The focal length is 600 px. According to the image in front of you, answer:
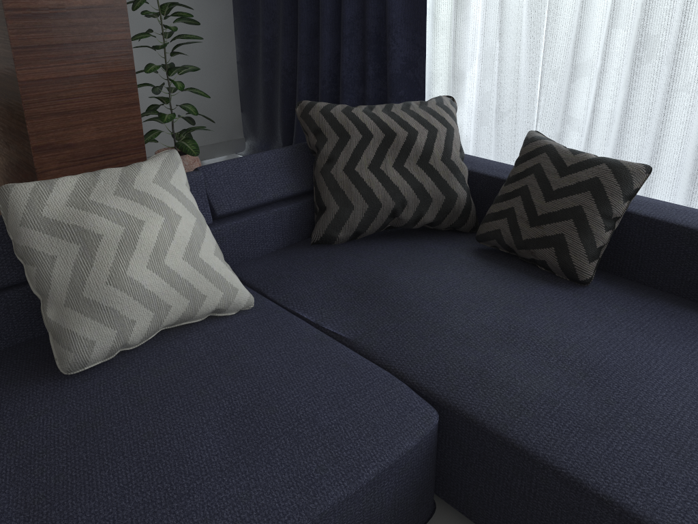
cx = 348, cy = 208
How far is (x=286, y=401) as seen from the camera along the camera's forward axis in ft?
4.09

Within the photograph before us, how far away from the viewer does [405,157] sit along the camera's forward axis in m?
1.98

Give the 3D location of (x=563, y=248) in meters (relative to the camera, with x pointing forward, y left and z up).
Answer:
(1.70, -0.60, -0.11)

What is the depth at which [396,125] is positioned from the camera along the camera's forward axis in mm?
2004

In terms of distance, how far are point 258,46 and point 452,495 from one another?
3136 millimetres

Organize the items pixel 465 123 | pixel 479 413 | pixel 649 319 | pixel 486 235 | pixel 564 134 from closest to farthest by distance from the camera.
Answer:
pixel 479 413
pixel 649 319
pixel 486 235
pixel 564 134
pixel 465 123

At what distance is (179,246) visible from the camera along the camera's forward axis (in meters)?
1.48

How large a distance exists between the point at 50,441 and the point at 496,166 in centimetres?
159

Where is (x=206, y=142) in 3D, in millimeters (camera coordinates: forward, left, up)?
(4037, 957, 437)

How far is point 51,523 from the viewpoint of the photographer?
976 mm

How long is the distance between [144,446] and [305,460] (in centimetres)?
30

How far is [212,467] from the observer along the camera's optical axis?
1.08m

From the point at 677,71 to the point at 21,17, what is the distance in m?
2.37

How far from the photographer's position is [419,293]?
5.31ft

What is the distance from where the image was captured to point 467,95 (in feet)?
9.38

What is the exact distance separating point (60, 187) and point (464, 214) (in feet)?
4.06

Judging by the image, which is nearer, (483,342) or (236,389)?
(236,389)

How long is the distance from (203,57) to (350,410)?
311 cm

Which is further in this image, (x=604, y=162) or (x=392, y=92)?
(x=392, y=92)

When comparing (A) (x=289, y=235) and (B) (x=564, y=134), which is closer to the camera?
(A) (x=289, y=235)

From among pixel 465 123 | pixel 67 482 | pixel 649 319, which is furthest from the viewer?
pixel 465 123

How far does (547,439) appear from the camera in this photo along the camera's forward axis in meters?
1.15

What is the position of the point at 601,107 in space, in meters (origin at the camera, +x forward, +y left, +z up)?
(2.39, -1.00, 0.40)
